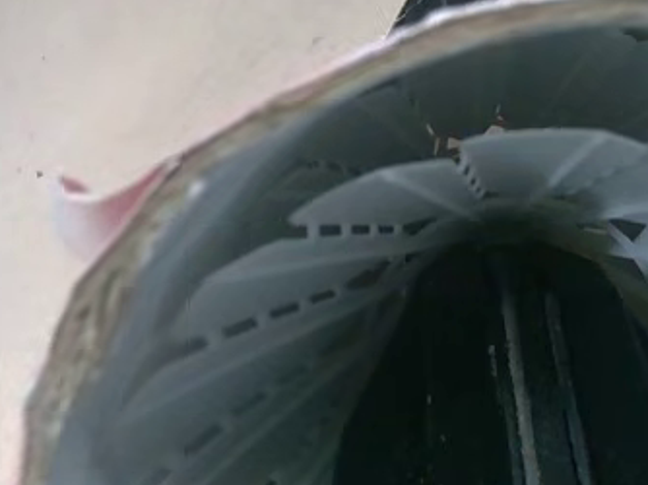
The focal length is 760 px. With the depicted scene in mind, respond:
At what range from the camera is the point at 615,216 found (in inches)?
2.98

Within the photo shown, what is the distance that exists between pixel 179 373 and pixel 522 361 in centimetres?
2.9

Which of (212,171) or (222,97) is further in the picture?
(222,97)

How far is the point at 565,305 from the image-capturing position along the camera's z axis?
2.83 inches

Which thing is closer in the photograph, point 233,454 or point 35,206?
point 233,454

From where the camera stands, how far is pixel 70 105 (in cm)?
17.2

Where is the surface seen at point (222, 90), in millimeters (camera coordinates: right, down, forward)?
(-23, -34, 175)

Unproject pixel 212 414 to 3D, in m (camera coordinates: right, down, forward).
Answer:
(-0.010, 0.016, 0.073)

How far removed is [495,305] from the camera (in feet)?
0.24

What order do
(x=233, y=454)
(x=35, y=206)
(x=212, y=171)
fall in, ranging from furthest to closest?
(x=35, y=206), (x=233, y=454), (x=212, y=171)

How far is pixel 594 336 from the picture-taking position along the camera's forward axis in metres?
0.07

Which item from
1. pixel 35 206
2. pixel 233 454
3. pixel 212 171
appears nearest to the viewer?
pixel 212 171

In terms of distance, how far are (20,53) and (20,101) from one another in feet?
0.03

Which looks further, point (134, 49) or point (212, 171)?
point (134, 49)

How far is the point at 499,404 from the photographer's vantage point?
61mm

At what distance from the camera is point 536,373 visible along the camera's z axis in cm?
6.4

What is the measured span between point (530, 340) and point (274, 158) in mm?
29

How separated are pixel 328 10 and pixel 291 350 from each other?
0.12m

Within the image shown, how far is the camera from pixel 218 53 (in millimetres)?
175

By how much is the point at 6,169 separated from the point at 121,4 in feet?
0.14

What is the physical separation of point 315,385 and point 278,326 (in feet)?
0.04

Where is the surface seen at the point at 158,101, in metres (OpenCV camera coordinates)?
(-0.036, -0.031, 0.174)

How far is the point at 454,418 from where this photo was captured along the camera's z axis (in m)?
0.06
